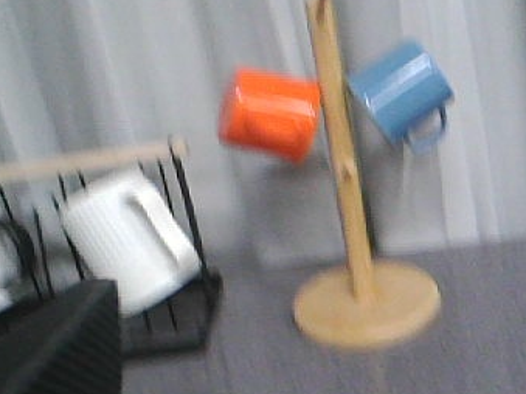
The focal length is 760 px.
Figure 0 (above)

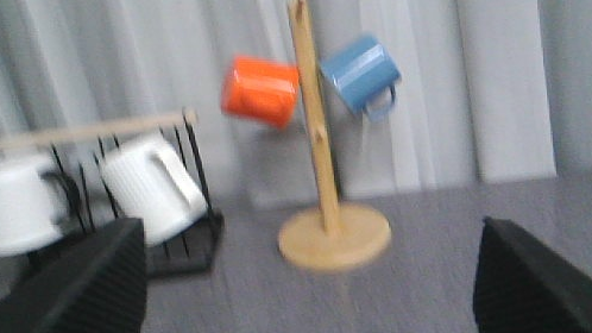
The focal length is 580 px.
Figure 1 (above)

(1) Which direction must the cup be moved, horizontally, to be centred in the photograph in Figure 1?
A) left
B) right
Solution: B
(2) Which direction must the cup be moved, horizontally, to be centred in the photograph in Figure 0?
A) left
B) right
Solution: B
